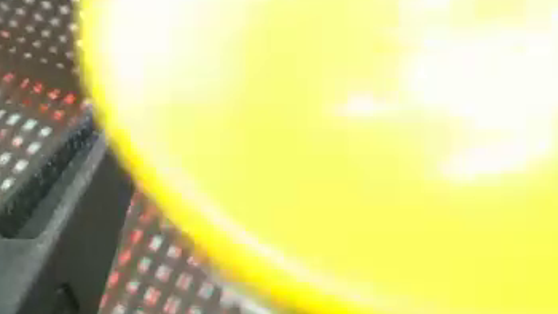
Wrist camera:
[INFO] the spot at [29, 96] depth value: 12 in
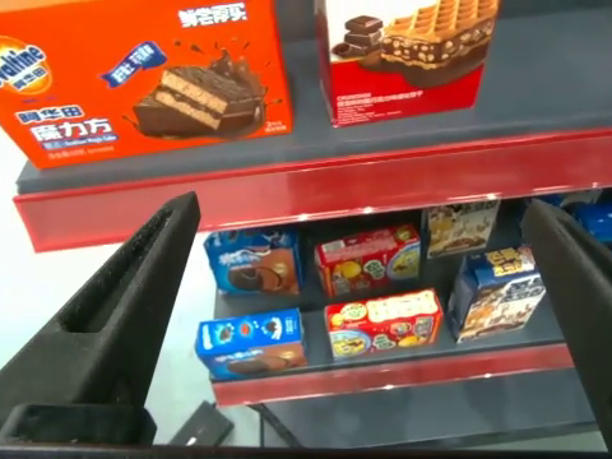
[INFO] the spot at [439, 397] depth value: 35 in
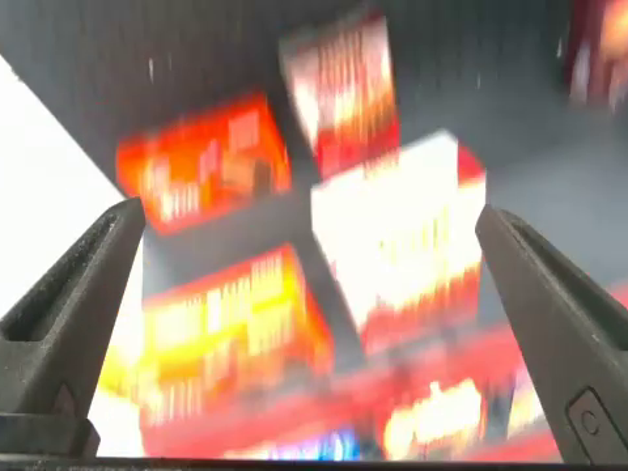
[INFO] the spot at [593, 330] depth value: 3 in
